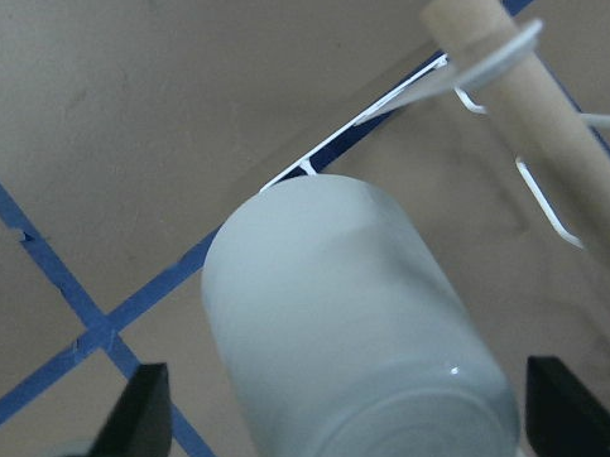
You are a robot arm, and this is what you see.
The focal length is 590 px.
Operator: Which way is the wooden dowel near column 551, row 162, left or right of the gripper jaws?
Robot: Right.
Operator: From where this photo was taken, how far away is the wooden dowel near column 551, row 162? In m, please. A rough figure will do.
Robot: Around 0.11 meters.
